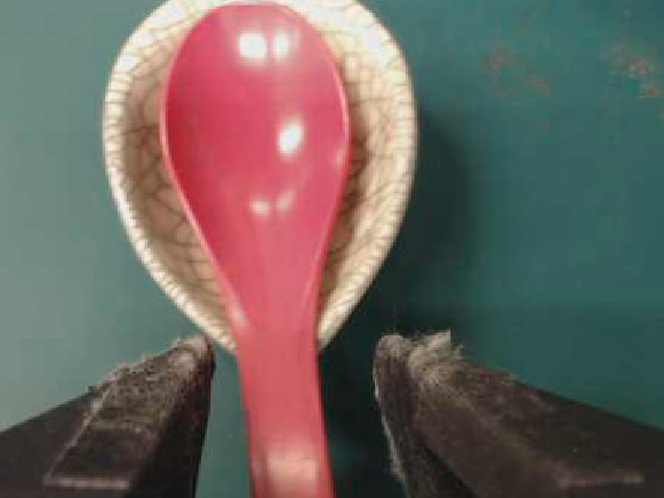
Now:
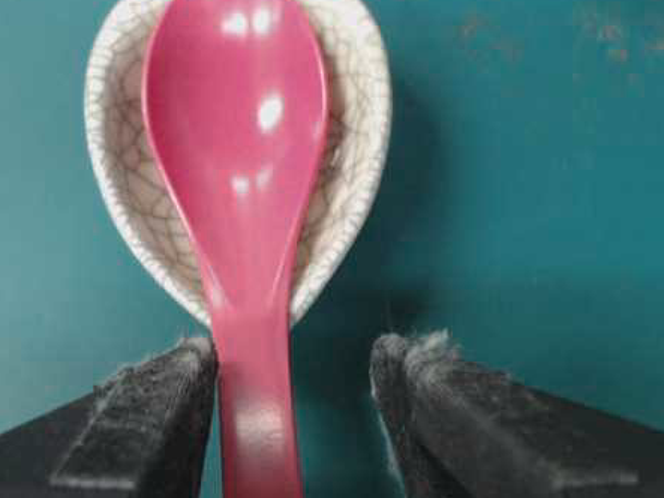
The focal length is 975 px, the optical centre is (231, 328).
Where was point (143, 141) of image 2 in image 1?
[161, 167]
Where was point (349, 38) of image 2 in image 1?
[372, 63]
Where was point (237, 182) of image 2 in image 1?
[259, 207]
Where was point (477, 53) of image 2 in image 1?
[505, 86]
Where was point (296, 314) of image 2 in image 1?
[323, 338]
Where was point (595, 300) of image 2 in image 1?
[629, 336]
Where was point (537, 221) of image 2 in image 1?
[567, 255]
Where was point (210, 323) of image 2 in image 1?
[234, 347]
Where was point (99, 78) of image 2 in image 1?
[118, 103]
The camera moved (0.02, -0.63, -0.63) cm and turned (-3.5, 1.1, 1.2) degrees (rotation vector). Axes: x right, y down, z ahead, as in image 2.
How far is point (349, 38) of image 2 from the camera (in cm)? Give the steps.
Match in image 1: (372, 63)
Lens distortion: small
With the camera's turn undone = (372, 63) rotated by (3.5, -1.1, -1.2) degrees = (349, -4)
Disparity in y = -4 - 38 = -42 px
Pixels from centre = -4 - 328 = -332 px
Depth = (focal length * move down - pixels from centre * move ahead) / disparity = (975 * (-0.63) - (-332) * (-0.63)) / (-42) = (-614.25 - 209.16) / (-42) = -823.41 / (-42) = 19.6 cm
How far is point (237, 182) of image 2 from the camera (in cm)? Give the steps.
Match in image 1: (259, 207)
Lens distortion: small
With the camera's turn undone = (259, 207) rotated by (3.5, -1.1, -1.2) degrees = (237, 146)
Disparity in y = 146 - 182 = -36 px
Pixels from centre = 146 - 328 = -182 px
Depth = (focal length * move down - pixels from centre * move ahead) / disparity = (975 * (-0.63) - (-182) * (-0.63)) / (-36) = (-614.25 - 114.66) / (-36) = -728.91 / (-36) = 20.2 cm
